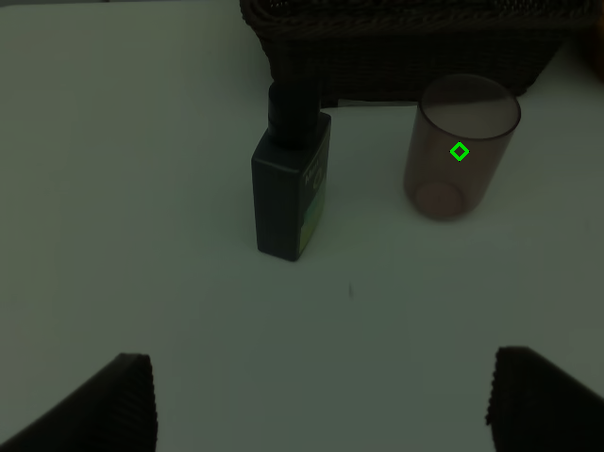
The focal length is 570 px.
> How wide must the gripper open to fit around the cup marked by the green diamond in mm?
approximately 65 millimeters
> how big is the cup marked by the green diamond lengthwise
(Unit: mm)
approximately 109 millimeters
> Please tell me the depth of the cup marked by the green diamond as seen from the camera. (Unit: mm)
approximately 380 millimeters
